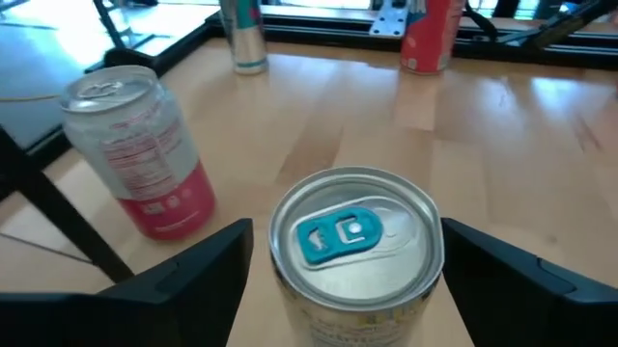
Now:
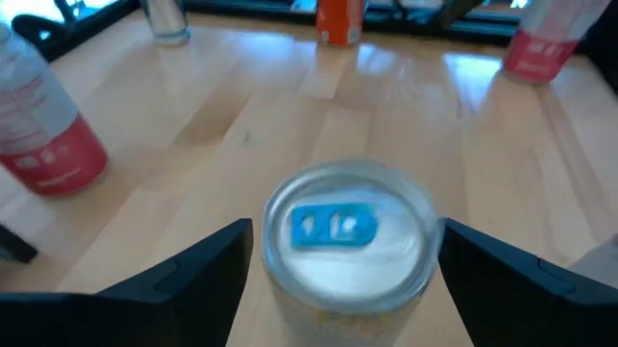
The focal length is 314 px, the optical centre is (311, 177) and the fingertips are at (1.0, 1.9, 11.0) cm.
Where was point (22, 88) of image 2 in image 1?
[163, 133]
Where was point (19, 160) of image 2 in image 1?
[148, 206]
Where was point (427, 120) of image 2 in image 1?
[546, 155]
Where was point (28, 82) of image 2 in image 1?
[168, 127]
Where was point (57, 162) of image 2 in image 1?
[180, 206]
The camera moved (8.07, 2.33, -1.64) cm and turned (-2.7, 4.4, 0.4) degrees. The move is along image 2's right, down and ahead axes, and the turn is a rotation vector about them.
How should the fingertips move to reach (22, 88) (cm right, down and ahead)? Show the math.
In image 1: (163, 133)
Lens distortion: small
With the camera's turn undone = (163, 133) rotated by (2.7, -4.4, -0.4) degrees = (131, 117)
Shift in x = 131 − 22 = 109 px
Pixels from centre = 131 − 311 = -180 px
Depth = (focal length × move right − pixels from centre × move ahead) ÷ shift = (314 × 8.07 − (-180) × (-1.64)) ÷ 109 = (2533.98 − 295.2) ÷ 109 = 2238.78 ÷ 109 = 20.5 cm
Right of the camera ≈ -19.1 cm
Down from the camera ≈ -5.9 cm
From the fingertips = (right, down, depth) − fingertips = (-19.1, -5.9, 20.5) − (1.0, 1.9, 11.0) = (-20.1, -7.8, 9.5) cm
Would closing now pinch that exact spot? no
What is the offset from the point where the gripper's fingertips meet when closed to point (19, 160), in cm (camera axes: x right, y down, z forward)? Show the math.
In image 1: (148, 206)
Lens distortion: small
With the camera's turn undone = (148, 206) rotated by (2.7, -4.4, -0.4) degrees = (117, 193)
Shift in x = 117 − 19 = 98 px
Pixels from centre = 117 − 311 = -194 px
Depth = (focal length × move right − pixels from centre × move ahead) ÷ shift = (314 × 8.07 − (-194) × (-1.64)) ÷ 98 = (2533.98 − 318.16) ÷ 98 = 2215.82 ÷ 98 = 22.6 cm
Right of the camera ≈ -21.3 cm
Down from the camera ≈ -1.2 cm
From the fingertips = (right, down, depth) − fingertips = (-21.3, -1.2, 22.6) − (1.0, 1.9, 11.0) = (-22.3, -3.1, 11.6) cm
Would closing now pinch that exact spot? no
